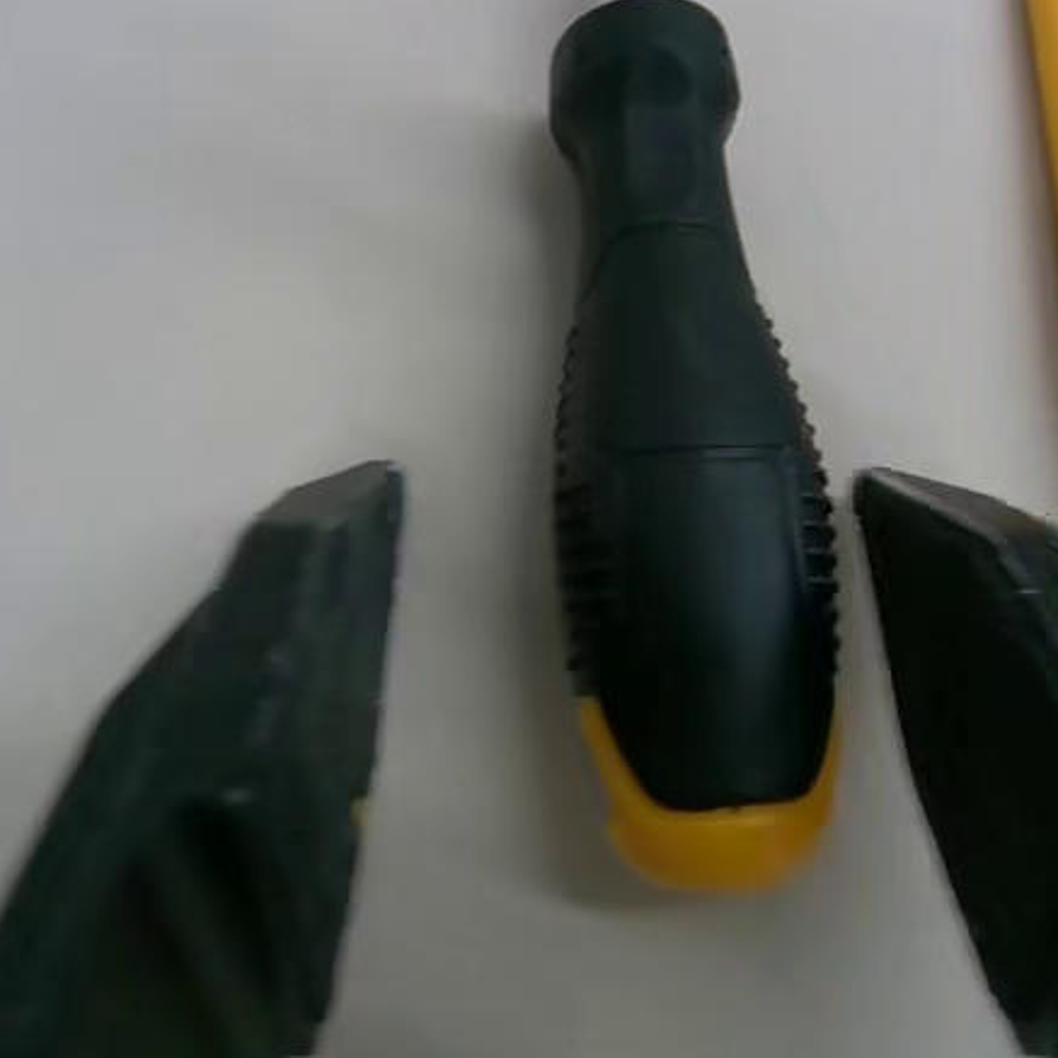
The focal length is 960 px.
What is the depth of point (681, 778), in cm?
7.8
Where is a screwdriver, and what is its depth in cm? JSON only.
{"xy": [691, 504], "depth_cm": 8.3}
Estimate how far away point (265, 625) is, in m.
0.066
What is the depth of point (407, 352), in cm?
10.6
